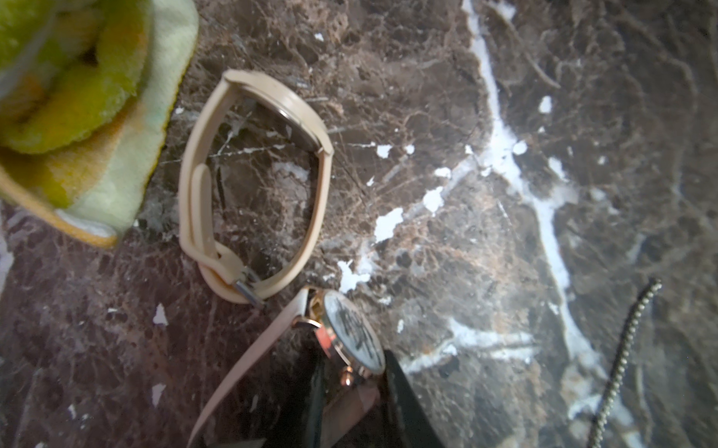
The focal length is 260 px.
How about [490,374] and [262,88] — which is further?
[490,374]

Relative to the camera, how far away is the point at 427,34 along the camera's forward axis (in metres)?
0.11

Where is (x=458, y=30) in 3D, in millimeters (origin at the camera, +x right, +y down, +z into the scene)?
(42, -77, 109)

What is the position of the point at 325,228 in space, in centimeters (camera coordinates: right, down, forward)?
(-1.4, 0.2, 10.5)

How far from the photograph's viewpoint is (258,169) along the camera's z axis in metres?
0.11

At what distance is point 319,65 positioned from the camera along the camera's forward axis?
11.0cm

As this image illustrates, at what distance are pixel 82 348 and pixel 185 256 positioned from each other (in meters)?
0.06

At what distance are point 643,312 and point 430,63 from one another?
0.12 metres

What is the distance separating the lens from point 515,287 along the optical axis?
0.10m

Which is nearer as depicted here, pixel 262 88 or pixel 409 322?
pixel 262 88

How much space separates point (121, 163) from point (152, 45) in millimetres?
49

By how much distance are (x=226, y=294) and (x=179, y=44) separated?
0.10 m

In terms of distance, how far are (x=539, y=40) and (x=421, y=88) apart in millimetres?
51

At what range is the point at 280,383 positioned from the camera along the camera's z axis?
10.0cm

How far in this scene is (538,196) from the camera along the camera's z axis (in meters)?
0.10

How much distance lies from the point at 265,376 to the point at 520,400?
95 millimetres

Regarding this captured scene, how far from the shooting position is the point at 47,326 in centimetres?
10.7

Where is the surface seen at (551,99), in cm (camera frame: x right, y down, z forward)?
(7.7, -4.7, 10.5)

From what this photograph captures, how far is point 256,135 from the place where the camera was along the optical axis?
0.358 feet

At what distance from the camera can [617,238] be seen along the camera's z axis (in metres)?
0.10
